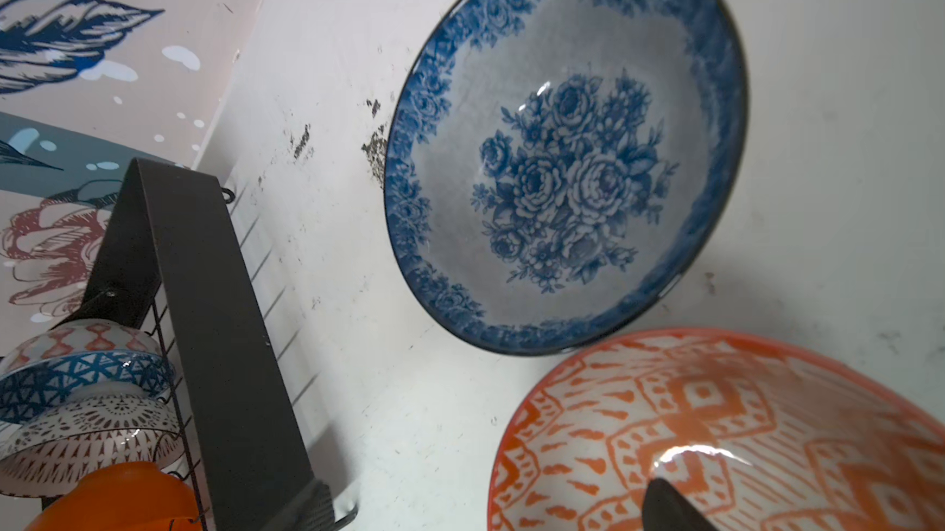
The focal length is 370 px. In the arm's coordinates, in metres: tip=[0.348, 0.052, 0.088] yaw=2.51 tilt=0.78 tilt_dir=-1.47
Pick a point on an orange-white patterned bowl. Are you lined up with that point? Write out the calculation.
Orange-white patterned bowl: pixel (840, 487)
Spot straight below the gripper: (542, 456)
Error right in the image ~ 0.079 m
Error up in the image ~ -0.001 m
Image right, in the arm's axes = (cos(yaw), sin(yaw)) = (cos(2.51), sin(2.51)) = (-0.807, 0.590)
Image up, in the arm's axes = (-sin(yaw), cos(yaw)) = (-0.590, -0.807)
Move = error right * image right + error up * image up = 0.079 * (-0.807, 0.590) + (-0.001) * (-0.590, -0.807) = (-0.063, 0.047) m
Target = tip + move = (0.348, 0.052) + (-0.063, 0.047) = (0.285, 0.099) m
Length of the move = sqrt((-0.063)**2 + 0.047**2) = 0.079 m
Lined up (within 0.02 m)? 0.079 >= 0.02, so no
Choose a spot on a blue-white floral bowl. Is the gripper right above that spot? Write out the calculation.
Blue-white floral bowl: pixel (565, 148)
Spot straight below the gripper: (542, 456)
Error right in the image ~ -0.001 m
Error up in the image ~ 0.111 m
Image right, in the arm's axes = (cos(yaw), sin(yaw)) = (cos(2.51), sin(2.51)) = (-0.807, 0.590)
Image up, in the arm's axes = (-sin(yaw), cos(yaw)) = (-0.590, -0.807)
Move = error right * image right + error up * image up = -0.001 * (-0.807, 0.590) + 0.111 * (-0.590, -0.807) = (-0.065, -0.090) m
Target = tip + move = (0.348, 0.052) + (-0.065, -0.090) = (0.283, -0.038) m
Length of the move = sqrt((-0.065)**2 + (-0.090)**2) = 0.111 m
Lined up (within 0.02 m)? 0.111 >= 0.02, so no
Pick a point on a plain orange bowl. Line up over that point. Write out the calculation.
Plain orange bowl: pixel (102, 530)
Spot straight below the gripper: (542, 456)
Error right in the image ~ -0.311 m
Error up in the image ~ -0.090 m
Image right, in the arm's axes = (cos(yaw), sin(yaw)) = (cos(2.51), sin(2.51)) = (-0.807, 0.590)
Image up, in the arm's axes = (-sin(yaw), cos(yaw)) = (-0.590, -0.807)
Move = error right * image right + error up * image up = -0.311 * (-0.807, 0.590) + (-0.090) * (-0.590, -0.807) = (0.304, -0.111) m
Target = tip + move = (0.348, 0.052) + (0.304, -0.111) = (0.652, -0.059) m
Length of the move = sqrt(0.304**2 + (-0.111)**2) = 0.324 m
Lined up before the move (within 0.02 m)? 0.324 >= 0.02, so no
